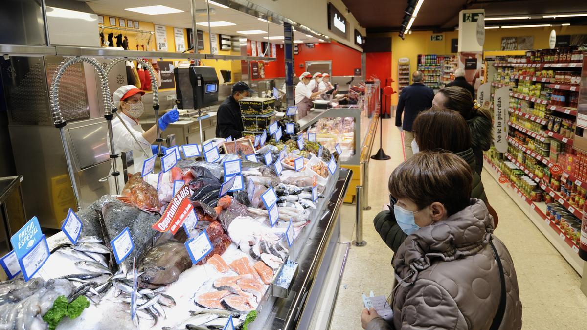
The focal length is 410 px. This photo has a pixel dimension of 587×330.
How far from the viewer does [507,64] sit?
265 inches

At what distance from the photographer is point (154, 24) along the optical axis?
791 centimetres

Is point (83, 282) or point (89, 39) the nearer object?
point (83, 282)

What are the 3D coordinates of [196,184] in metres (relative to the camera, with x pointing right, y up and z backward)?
(-0.55, -0.11, -2.30)

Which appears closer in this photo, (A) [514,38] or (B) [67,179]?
(B) [67,179]

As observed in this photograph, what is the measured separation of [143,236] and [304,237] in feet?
3.00

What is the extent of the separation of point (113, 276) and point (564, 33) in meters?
22.0

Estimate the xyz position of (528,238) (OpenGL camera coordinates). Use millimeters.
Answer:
(2686, -846, -4660)

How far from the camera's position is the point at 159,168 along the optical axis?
5.16 meters

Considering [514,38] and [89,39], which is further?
[514,38]

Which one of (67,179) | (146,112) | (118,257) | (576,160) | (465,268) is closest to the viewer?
(465,268)

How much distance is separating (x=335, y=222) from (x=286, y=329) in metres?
1.33

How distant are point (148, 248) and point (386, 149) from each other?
838cm

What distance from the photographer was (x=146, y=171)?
227 centimetres

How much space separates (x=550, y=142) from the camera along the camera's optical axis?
4914 millimetres

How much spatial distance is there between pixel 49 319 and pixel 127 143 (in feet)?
8.93

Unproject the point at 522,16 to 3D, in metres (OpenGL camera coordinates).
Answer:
(7.41, 4.82, -13.18)

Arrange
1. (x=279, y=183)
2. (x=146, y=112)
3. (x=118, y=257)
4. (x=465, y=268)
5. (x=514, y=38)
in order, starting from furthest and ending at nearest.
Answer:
(x=514, y=38) > (x=146, y=112) > (x=279, y=183) > (x=118, y=257) > (x=465, y=268)

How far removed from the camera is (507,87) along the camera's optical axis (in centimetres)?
607

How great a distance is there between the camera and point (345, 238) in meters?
4.61

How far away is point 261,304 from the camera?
1.56 m

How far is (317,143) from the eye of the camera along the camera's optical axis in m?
4.03

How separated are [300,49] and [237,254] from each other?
17823mm
